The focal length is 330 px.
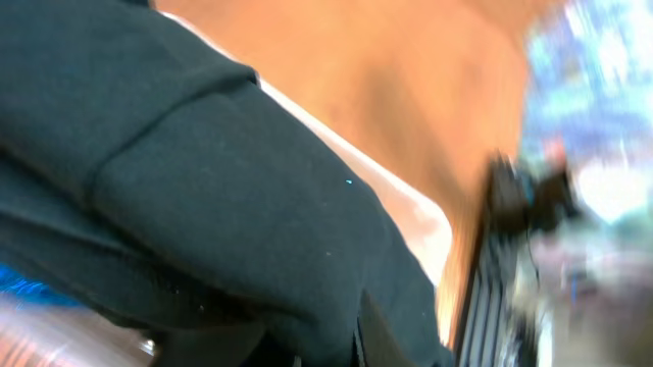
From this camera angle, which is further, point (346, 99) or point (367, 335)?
point (346, 99)

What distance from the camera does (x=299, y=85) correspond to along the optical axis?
1.737 ft

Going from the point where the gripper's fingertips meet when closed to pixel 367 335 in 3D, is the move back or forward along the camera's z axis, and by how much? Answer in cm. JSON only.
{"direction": "back", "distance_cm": 3.1}

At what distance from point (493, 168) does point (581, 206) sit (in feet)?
0.768

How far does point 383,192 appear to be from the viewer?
35.9 cm

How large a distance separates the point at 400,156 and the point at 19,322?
0.484 meters

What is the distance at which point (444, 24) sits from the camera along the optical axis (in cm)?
74.7

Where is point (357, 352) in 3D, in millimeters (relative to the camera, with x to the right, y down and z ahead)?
(6, 32, 64)

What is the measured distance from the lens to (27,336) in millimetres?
218

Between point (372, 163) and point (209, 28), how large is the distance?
1.155ft

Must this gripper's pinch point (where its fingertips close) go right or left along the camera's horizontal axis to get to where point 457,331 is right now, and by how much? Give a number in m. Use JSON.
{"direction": "right", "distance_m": 0.179}

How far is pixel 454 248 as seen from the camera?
51.2 cm

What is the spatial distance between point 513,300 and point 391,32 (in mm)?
537

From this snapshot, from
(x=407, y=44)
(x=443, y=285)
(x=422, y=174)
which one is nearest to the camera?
(x=443, y=285)

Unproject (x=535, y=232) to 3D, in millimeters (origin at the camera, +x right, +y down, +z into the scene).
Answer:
(286, 67, 454)

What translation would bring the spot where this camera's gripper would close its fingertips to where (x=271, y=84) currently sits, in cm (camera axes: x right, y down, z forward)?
(-8.6, -18.8, 41.5)

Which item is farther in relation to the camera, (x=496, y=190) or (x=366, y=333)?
(x=496, y=190)

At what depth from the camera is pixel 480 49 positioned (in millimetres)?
763

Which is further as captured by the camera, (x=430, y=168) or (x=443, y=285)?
(x=430, y=168)

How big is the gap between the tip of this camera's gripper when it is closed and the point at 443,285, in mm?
429

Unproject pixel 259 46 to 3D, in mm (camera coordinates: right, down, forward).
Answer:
(-110, -222, 531)

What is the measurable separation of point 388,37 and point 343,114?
0.769 feet

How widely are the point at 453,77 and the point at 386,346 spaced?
28.22 inches

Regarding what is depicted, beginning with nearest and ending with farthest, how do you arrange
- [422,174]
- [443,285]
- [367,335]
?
[367,335], [443,285], [422,174]

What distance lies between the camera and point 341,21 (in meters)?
0.625

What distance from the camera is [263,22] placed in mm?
553

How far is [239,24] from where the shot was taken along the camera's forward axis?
20.95 inches
